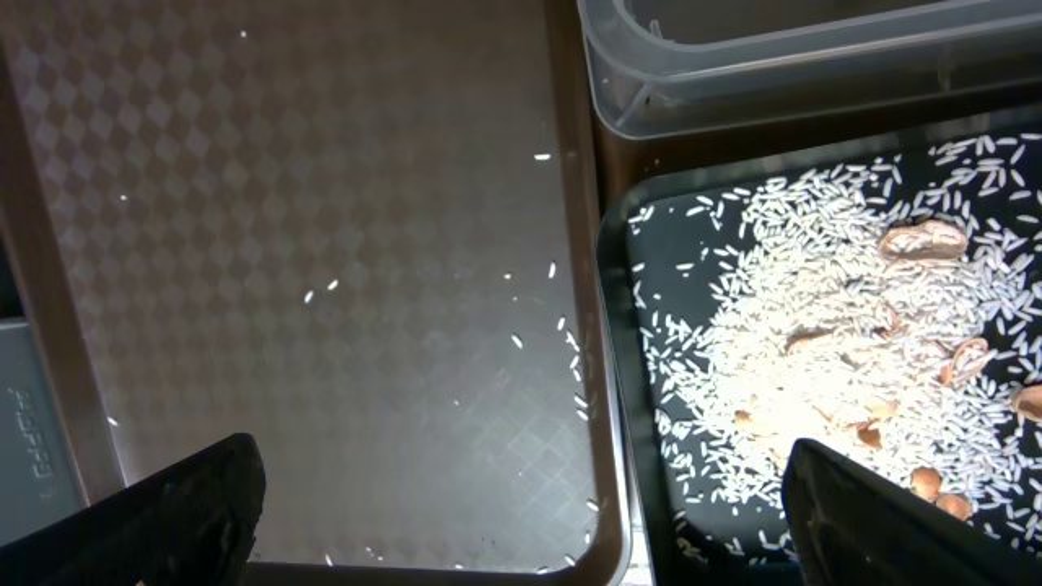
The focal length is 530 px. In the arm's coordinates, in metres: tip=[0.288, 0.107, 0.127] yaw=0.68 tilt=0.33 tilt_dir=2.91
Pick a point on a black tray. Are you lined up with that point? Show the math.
Black tray: pixel (678, 186)
Spot straight below the gripper: (583, 320)
Gap right in the picture ≈ 0.036 m
Gap up in the picture ≈ 0.056 m
Picture right, in the arm's axes = (cos(yaw), sin(yaw)) = (cos(0.68), sin(0.68)) = (0.778, 0.629)
Picture up, in the arm's axes = (-sin(yaw), cos(yaw)) = (-0.629, 0.778)
Move = gap right × picture right + gap up × picture up = 0.036 × (0.778, 0.629) + 0.056 × (-0.629, 0.778) = (-0.007, 0.066) m
Target = tip + move = (0.288, 0.107) + (-0.007, 0.066) = (0.281, 0.173) m
Length of the move = √((-0.007)² + 0.066²) = 0.066 m
Lined up (within 0.02 m)? 0.066 ≥ 0.02, so no
